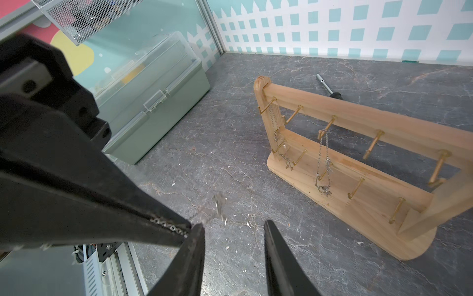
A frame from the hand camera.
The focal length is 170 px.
Question: on the wrist cam picture how far up or down is the jewelry display stand seen at 332,108 from where the fingers aim
Answer: 3.8 cm up

Question: If I wanted my jaws lined up with the jewelry display stand seen at 332,108, how far would I slide sideways?
Answer: 10.9 cm right

Question: remaining end effector advance to the jewelry display stand seen at 332,108?
Answer: about 11.7 cm

